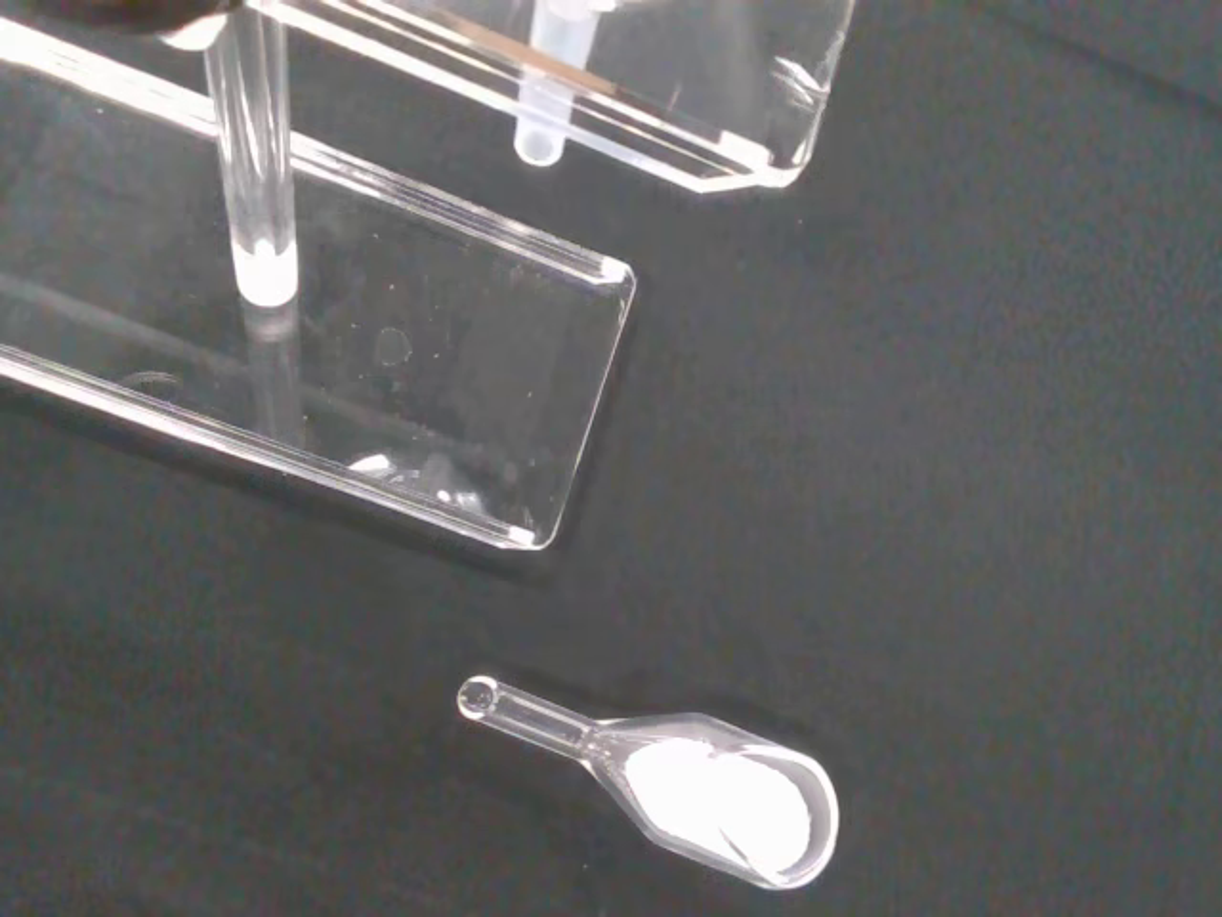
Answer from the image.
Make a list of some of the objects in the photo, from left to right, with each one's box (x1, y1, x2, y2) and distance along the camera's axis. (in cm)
1. clear acrylic rack: [0, 19, 634, 550]; 34.1 cm
2. clear acrylic rack: [263, 0, 855, 193]; 16.8 cm
3. clear plastic scoop: [458, 676, 838, 890]; 31.0 cm
4. white powder: [624, 739, 811, 873]; 31.0 cm

